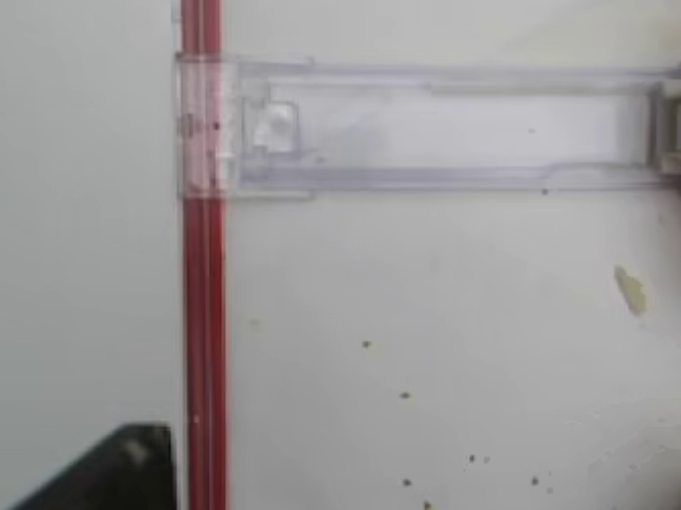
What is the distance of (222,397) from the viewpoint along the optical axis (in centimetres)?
28.6

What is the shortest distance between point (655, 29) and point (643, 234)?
0.06 meters

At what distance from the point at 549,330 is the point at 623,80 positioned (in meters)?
0.07

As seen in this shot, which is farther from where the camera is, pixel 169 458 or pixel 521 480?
pixel 521 480

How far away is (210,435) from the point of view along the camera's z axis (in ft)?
0.94

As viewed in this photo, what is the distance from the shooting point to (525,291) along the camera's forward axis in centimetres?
28.4

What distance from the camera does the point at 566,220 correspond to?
28.3 cm

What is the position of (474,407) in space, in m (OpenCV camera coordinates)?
(0.039, 0.044, 0.287)

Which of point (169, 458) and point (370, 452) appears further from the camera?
point (370, 452)

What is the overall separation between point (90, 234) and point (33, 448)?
0.06m

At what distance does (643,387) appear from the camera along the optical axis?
28.7cm

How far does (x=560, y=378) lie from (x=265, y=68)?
12.2 centimetres

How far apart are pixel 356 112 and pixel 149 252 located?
0.228ft

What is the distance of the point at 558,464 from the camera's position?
0.29 m

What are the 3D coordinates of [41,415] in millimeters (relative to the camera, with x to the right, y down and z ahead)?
(-82, 45, 286)

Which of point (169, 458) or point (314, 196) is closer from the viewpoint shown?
point (169, 458)

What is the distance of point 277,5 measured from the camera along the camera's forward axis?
0.28 m

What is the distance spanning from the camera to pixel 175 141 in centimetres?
28.0

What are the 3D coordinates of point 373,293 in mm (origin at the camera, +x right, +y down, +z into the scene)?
(9, 11, 284)

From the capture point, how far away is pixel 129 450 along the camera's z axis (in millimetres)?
110
